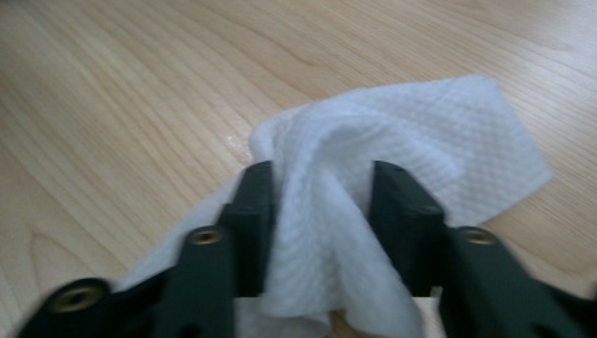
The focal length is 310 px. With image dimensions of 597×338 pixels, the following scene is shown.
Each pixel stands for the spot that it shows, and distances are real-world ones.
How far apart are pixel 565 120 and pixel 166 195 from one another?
6.67 inches

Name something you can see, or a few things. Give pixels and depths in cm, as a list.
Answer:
- crumpled white wipe (423,141): 10.2 cm

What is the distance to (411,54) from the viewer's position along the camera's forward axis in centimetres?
14.9

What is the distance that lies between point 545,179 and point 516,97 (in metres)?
0.045

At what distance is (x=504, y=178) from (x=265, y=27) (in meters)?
0.128

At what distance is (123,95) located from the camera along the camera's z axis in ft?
0.451

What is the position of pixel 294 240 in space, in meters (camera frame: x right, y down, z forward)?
(-0.001, 0.019, 0.084)

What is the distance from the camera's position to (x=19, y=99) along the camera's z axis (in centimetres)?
13.6

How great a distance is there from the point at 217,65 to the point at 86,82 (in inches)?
2.39

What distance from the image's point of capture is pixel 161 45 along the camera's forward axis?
0.152 metres

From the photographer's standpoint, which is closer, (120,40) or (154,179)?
(154,179)

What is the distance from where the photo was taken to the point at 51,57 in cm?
14.8

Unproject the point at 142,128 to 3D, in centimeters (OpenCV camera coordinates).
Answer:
(-6.6, -1.7, 12.9)

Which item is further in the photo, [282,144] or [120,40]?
[120,40]

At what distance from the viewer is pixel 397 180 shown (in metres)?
0.083

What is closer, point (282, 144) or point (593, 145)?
point (282, 144)

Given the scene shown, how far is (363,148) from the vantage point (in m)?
0.098

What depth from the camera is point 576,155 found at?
0.407 ft
